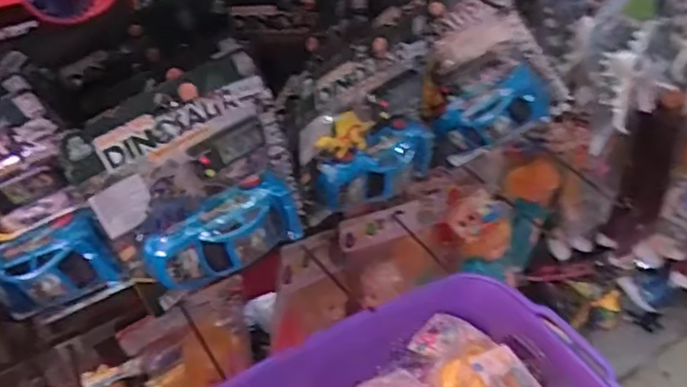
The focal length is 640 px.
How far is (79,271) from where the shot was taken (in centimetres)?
60.8

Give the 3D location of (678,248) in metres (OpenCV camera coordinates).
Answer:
(0.734, 0.121, 1.399)

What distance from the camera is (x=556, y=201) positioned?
1290 mm

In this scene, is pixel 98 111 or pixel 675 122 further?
pixel 675 122

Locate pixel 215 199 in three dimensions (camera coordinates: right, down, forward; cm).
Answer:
(-12.6, 0.6, 63.0)

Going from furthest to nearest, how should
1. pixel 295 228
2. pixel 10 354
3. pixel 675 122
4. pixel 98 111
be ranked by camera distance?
pixel 675 122 > pixel 10 354 > pixel 295 228 > pixel 98 111

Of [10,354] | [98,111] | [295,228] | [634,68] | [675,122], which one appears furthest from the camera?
[675,122]

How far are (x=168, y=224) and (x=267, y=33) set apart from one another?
0.293 m

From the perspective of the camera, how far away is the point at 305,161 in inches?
26.91

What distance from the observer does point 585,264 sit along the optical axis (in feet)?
5.141

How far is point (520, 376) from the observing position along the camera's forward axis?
674 mm

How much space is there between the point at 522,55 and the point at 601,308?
97.9 cm

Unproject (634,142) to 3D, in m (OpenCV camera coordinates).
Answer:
(0.626, -0.110, 1.372)

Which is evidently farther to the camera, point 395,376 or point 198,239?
point 395,376

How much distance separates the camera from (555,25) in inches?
33.21

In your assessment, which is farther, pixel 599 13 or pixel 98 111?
pixel 599 13

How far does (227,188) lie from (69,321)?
0.556m

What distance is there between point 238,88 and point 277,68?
15.6 centimetres

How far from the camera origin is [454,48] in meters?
0.777

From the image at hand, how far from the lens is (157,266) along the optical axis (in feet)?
2.022

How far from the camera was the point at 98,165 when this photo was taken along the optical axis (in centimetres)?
56.5

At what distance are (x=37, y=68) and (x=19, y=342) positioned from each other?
0.436 metres

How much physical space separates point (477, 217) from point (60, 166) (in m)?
0.657
